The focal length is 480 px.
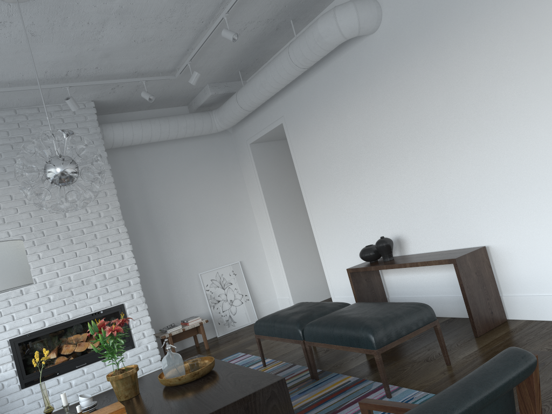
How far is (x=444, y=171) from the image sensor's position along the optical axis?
13.4 ft

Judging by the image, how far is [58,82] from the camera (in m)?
4.86

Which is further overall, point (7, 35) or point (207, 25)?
point (207, 25)

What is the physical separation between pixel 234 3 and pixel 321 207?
251cm

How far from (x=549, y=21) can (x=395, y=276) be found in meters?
2.64

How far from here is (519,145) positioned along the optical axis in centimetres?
348

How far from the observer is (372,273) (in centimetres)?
492

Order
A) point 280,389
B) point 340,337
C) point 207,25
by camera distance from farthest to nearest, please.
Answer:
point 207,25, point 340,337, point 280,389

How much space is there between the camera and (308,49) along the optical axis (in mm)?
4589

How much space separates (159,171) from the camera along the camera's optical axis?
648 centimetres

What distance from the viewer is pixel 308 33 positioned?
14.8 ft

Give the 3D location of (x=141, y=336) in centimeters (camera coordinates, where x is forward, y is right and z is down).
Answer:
(543, -153, 147)

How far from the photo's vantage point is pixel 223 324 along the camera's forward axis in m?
6.46

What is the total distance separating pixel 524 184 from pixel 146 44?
352cm

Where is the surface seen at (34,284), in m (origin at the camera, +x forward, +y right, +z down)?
(5.01, -2.53, 0.82)

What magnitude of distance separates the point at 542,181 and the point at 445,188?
2.73 feet

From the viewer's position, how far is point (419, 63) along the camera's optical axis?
4056 mm

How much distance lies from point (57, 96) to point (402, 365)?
14.5 feet

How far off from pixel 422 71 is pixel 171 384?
3.13 meters

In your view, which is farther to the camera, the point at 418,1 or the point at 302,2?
the point at 302,2

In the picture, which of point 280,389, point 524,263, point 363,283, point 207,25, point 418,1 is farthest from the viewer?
point 363,283

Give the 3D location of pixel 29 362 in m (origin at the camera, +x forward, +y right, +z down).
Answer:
(4.87, -2.51, 1.58)

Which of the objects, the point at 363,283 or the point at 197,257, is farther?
the point at 197,257
